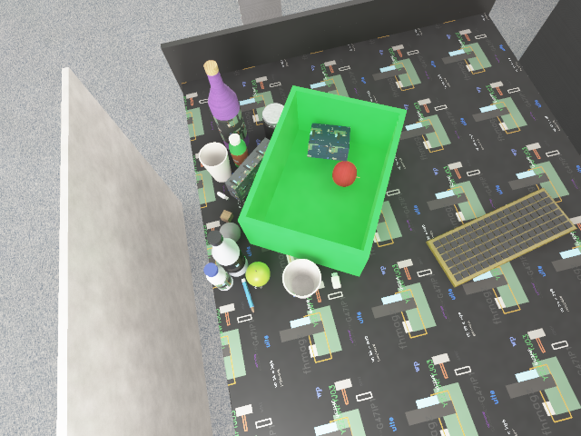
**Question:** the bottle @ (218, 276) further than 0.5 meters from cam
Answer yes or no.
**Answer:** Yes

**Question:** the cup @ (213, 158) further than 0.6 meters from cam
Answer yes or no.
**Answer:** Yes

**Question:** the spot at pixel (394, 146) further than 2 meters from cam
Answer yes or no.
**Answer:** No

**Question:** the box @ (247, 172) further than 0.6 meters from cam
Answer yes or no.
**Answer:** Yes

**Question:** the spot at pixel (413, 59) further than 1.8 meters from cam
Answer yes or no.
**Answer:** No

